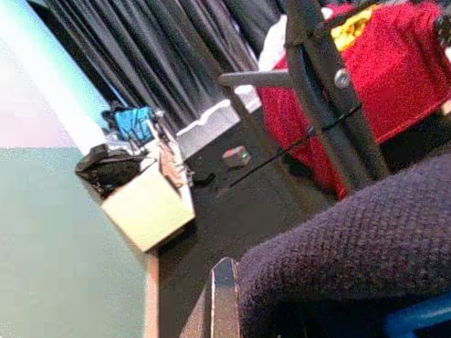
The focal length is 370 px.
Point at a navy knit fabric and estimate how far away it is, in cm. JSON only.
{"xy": [426, 232], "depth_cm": 5.5}
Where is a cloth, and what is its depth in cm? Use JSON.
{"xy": [400, 27], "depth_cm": 124.4}
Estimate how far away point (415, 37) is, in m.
1.240
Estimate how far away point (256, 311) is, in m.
0.070
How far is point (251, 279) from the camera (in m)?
0.073
